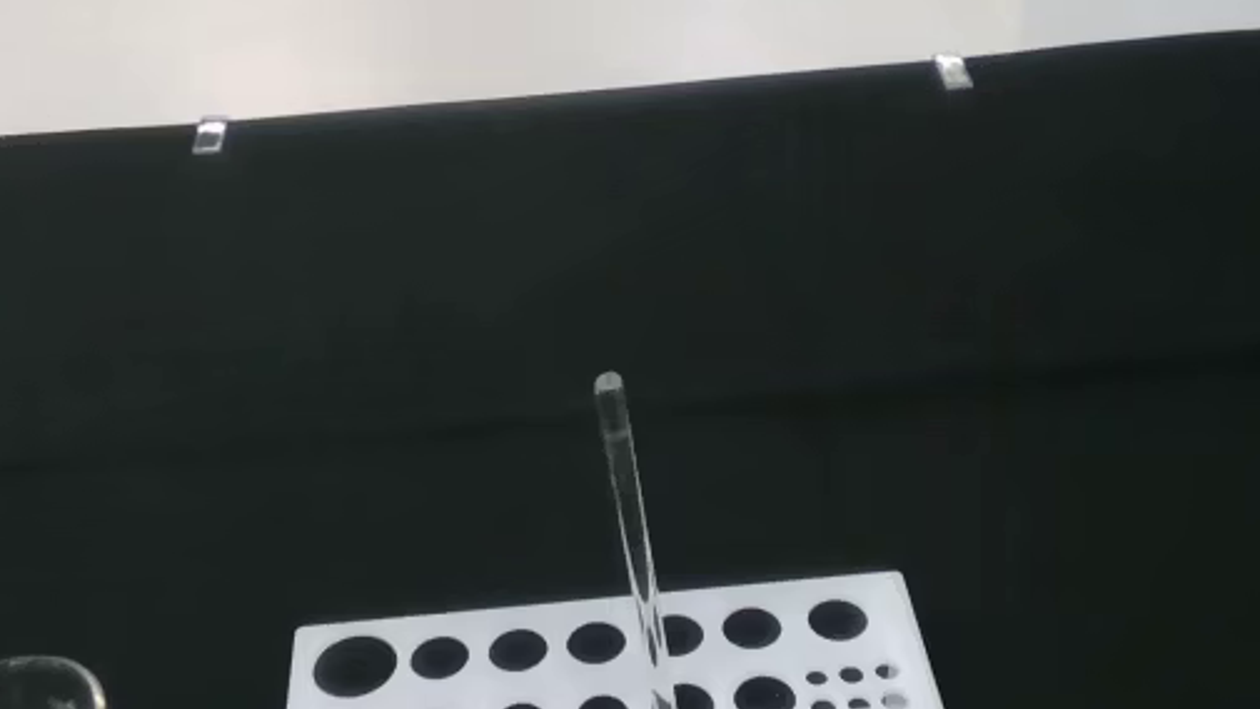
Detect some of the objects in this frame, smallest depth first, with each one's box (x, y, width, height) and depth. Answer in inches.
1. tablecloth clip: [192, 117, 38, 38]; 40.1 in
2. tablecloth clip: [933, 55, 40, 37]; 40.4 in

